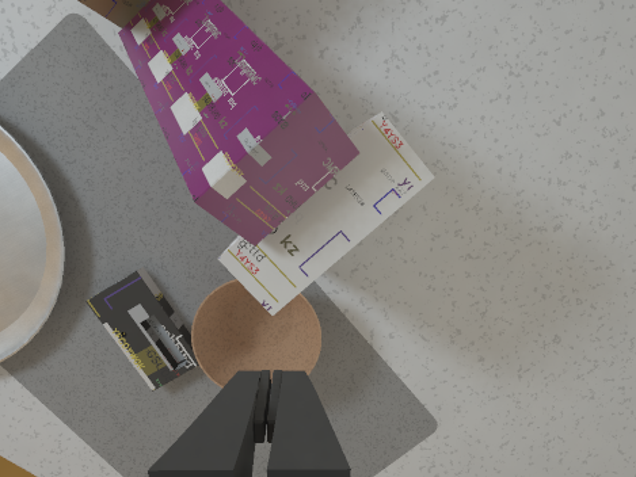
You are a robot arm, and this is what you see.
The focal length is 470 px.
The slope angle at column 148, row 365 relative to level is 0 deg.
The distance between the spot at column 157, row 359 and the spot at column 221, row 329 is 57 mm.
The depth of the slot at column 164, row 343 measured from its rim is 11 mm.
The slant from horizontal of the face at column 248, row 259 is 0 deg.
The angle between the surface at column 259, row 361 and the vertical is 32 deg.
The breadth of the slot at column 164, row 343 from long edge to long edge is 13 mm.
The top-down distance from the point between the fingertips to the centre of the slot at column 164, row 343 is 136 mm.
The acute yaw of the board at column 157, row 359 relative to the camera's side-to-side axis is 59 deg.
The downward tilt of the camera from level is 80 deg.
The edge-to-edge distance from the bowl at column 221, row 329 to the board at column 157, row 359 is 23 mm.
